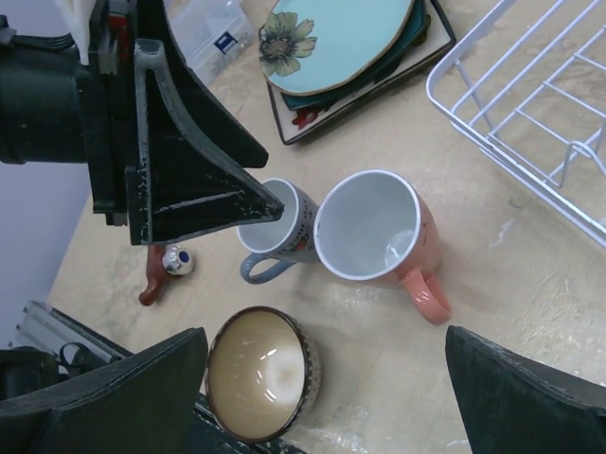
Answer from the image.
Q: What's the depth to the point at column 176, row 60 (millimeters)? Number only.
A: 241
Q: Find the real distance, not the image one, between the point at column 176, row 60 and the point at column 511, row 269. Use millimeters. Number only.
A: 281
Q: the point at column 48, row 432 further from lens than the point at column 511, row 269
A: No
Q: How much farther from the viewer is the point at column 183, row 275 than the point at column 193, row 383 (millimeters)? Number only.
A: 398
